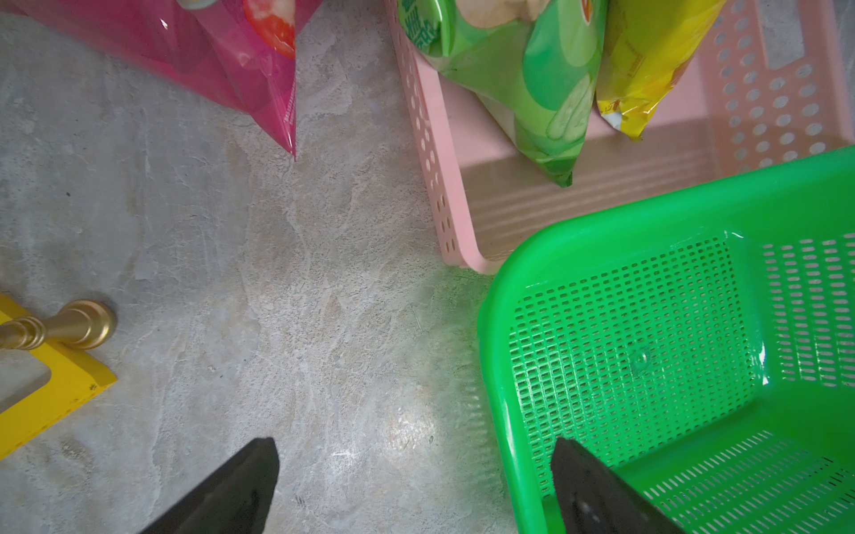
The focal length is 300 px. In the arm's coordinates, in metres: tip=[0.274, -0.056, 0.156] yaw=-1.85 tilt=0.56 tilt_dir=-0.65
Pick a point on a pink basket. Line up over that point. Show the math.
Pink basket: pixel (743, 115)
Going straight down, the gripper lands at: (378, 353)
Offset right in the picture ≈ 0.336 m
Offset up in the picture ≈ 0.198 m
Picture right, in the arm's axes = (cos(yaw), sin(yaw)) = (cos(-1.85), sin(-1.85)) = (-0.276, -0.961)
Picture up, in the arm's axes = (-sin(yaw), cos(yaw)) = (0.961, -0.276)
Move = offset right × picture right + offset up × picture up = 0.336 × (-0.276, -0.961) + 0.198 × (0.961, -0.276) = (0.098, -0.378) m
Target = tip + move = (0.274, -0.056) + (0.098, -0.378) = (0.372, -0.434) m
Length of the move = √(0.098² + (-0.378)²) = 0.390 m
Lined up before moving (within 0.02 m)? 0.390 ≥ 0.02, so no
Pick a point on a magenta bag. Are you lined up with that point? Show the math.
Magenta bag: pixel (221, 45)
Going straight down, the gripper lands at: (378, 353)
Offset right in the picture ≈ -0.081 m
Offset up in the picture ≈ 0.153 m
Picture right, in the arm's axes = (cos(yaw), sin(yaw)) = (cos(-1.85), sin(-1.85)) = (-0.276, -0.961)
Picture up, in the arm's axes = (-sin(yaw), cos(yaw)) = (0.961, -0.276)
Move = offset right × picture right + offset up × picture up = -0.081 × (-0.276, -0.961) + 0.153 × (0.961, -0.276) = (0.169, 0.036) m
Target = tip + move = (0.274, -0.056) + (0.169, 0.036) = (0.443, -0.020) m
Length of the move = √(0.169² + 0.036²) = 0.173 m
Lined up (within 0.02 m)? 0.173 ≥ 0.02, so no
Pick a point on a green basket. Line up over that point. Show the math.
Green basket: pixel (666, 332)
Going straight down, the gripper lands at: (378, 353)
Offset right in the picture ≈ 0.273 m
Offset up in the picture ≈ 0.008 m
Picture right, in the arm's axes = (cos(yaw), sin(yaw)) = (cos(-1.85), sin(-1.85)) = (-0.276, -0.961)
Picture up, in the arm's axes = (-sin(yaw), cos(yaw)) = (0.961, -0.276)
Move = offset right × picture right + offset up × picture up = 0.273 × (-0.276, -0.961) + 0.008 × (0.961, -0.276) = (-0.068, -0.265) m
Target = tip + move = (0.274, -0.056) + (-0.068, -0.265) = (0.206, -0.321) m
Length of the move = √((-0.068)² + (-0.265)²) = 0.274 m
Lined up before moving (within 0.02 m)? 0.274 ≥ 0.02, so no
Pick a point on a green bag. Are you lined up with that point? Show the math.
Green bag: pixel (521, 50)
Going straight down, the gripper lands at: (378, 353)
Offset right in the picture ≈ 0.052 m
Offset up in the picture ≈ 0.145 m
Picture right, in the arm's axes = (cos(yaw), sin(yaw)) = (cos(-1.85), sin(-1.85)) = (-0.276, -0.961)
Picture up, in the arm's axes = (-sin(yaw), cos(yaw)) = (0.961, -0.276)
Move = offset right × picture right + offset up × picture up = 0.052 × (-0.276, -0.961) + 0.145 × (0.961, -0.276) = (0.125, -0.090) m
Target = tip + move = (0.274, -0.056) + (0.125, -0.090) = (0.399, -0.146) m
Length of the move = √(0.125² + (-0.090)²) = 0.154 m
Lined up (within 0.02 m)? 0.154 ≥ 0.02, so no
